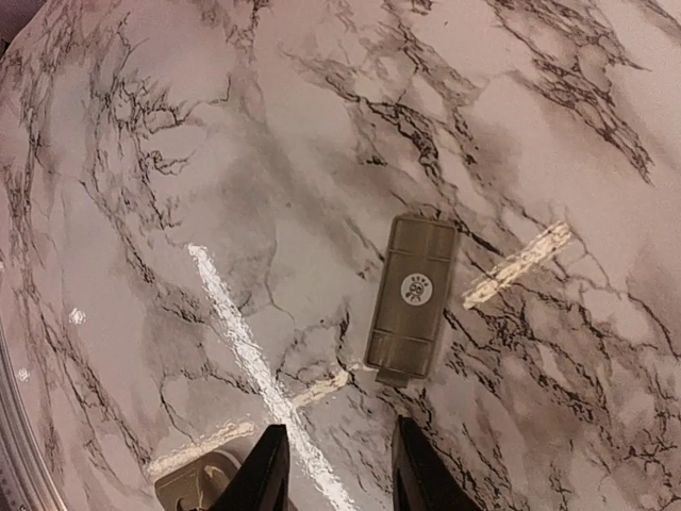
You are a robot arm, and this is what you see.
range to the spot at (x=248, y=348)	14.3 centimetres
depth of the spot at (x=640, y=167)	10.8 centimetres
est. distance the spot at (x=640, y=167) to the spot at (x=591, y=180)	2.6 centimetres
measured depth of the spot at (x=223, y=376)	14.5 centimetres
